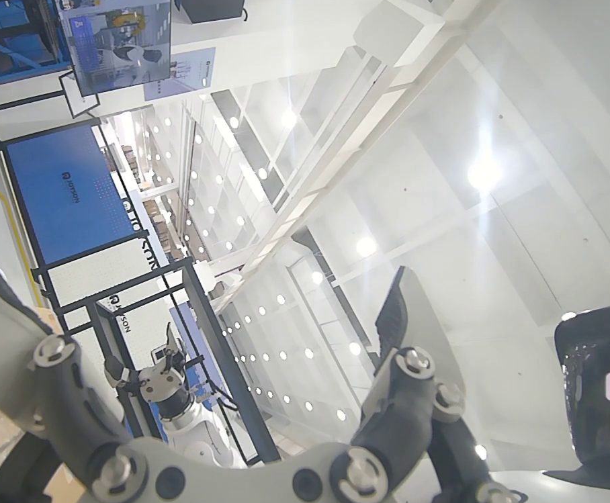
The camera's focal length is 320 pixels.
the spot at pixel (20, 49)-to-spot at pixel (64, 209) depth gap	2.2 ft
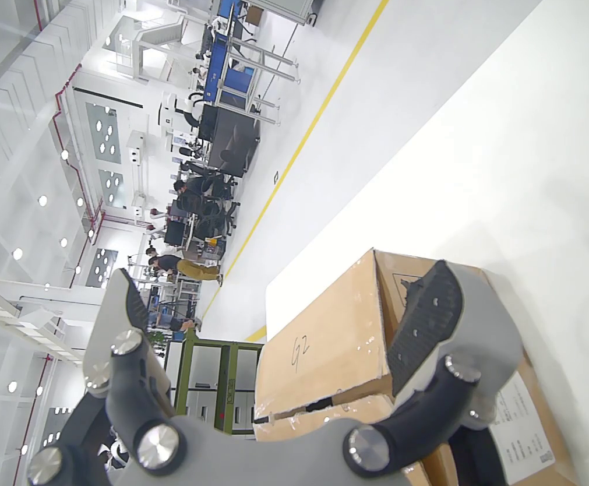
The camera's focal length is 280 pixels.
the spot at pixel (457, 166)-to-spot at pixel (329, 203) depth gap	5.4 ft
